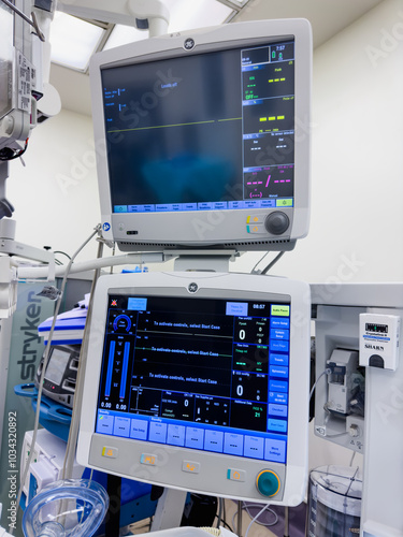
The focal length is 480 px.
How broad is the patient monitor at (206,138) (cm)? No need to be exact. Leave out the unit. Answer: 38
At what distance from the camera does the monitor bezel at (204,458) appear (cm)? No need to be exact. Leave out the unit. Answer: 63
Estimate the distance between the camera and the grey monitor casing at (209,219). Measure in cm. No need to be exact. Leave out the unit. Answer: 72
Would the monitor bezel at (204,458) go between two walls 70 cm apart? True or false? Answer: true
